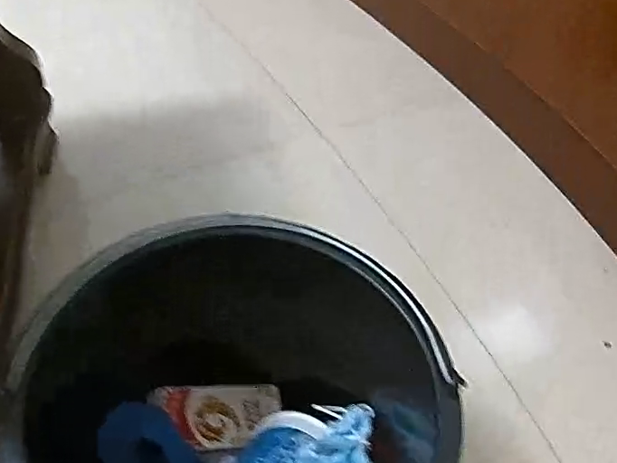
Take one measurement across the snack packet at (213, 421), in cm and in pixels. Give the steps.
Physical span ~ 5.4 cm
Edge pixels: (213, 385), (213, 452)
Span in the image = 452 - 385 = 67 px
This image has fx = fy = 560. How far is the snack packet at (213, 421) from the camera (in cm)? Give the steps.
Distance = focal length * physical span / span in the image = 560 * 5.4 / 67 = 45.1 cm
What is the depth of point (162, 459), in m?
0.36
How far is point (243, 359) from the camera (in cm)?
45.3
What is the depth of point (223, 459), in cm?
41.6
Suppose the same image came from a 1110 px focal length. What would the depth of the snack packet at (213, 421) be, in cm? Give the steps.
Distance = focal length * physical span / span in the image = 1110 * 5.4 / 67 = 89.5 cm
